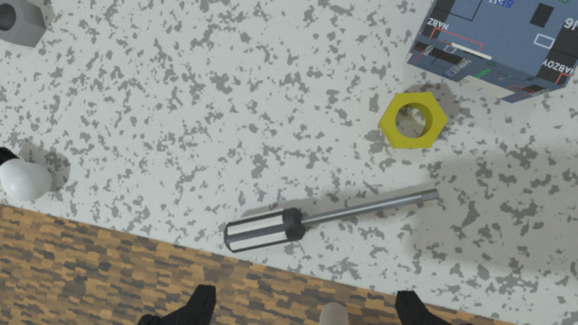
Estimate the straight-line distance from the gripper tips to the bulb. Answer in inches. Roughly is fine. 9 inches
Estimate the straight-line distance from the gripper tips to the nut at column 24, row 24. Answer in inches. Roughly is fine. 11 inches
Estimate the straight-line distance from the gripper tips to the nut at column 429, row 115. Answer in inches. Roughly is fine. 5 inches
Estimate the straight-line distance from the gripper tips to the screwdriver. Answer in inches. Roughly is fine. 2 inches
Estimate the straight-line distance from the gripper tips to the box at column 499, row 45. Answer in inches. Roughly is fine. 6 inches
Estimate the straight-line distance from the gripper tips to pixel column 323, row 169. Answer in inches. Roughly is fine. 3 inches
